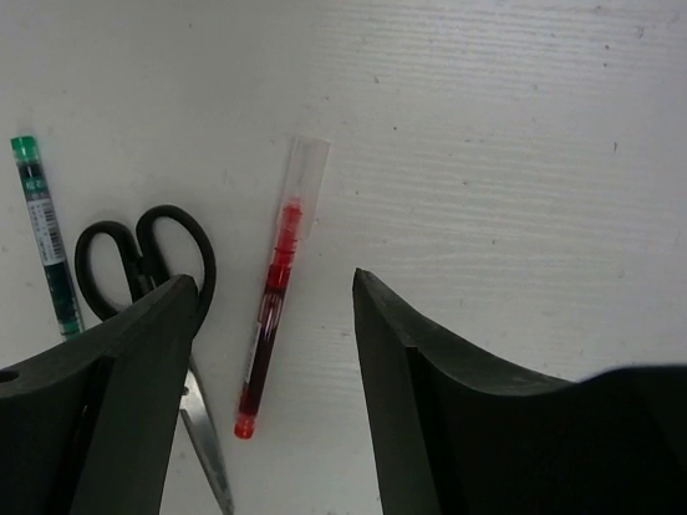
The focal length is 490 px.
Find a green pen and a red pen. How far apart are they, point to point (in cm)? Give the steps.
Green pen: pixel (28, 154), depth ≈ 21.8 cm
Red pen: pixel (309, 151), depth ≈ 21.0 cm
Gap in the image plane ≈ 12.5 cm
Depth gap = 21.8 − 21.0 = 0.8 cm
Distance = √(gap in the image plane² + depth gap²) = √(12.5² + 0.8²) = 12.5 cm
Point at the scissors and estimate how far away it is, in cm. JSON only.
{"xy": [146, 271], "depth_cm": 22.0}
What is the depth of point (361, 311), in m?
0.13
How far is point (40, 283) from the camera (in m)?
0.23
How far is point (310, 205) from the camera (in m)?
0.21
